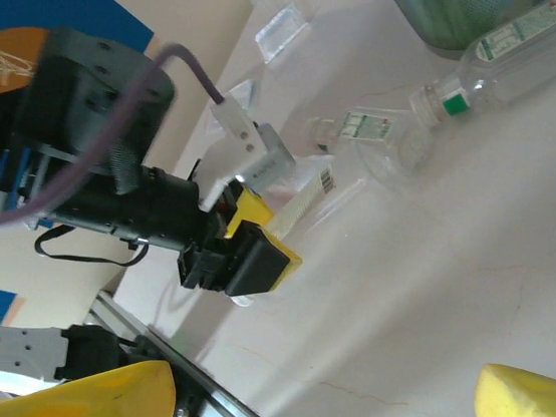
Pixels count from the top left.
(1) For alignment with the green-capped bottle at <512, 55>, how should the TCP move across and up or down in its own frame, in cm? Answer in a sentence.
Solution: The gripper is lined up with the green-capped bottle at <512, 55> once it moves 16.2 centimeters to the right and 6.4 centimeters up.
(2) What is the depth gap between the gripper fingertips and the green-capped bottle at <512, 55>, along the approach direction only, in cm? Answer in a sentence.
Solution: Along where the gripper points, the separation between its tips and the green-capped bottle at <512, 55> is 30.6 centimeters.
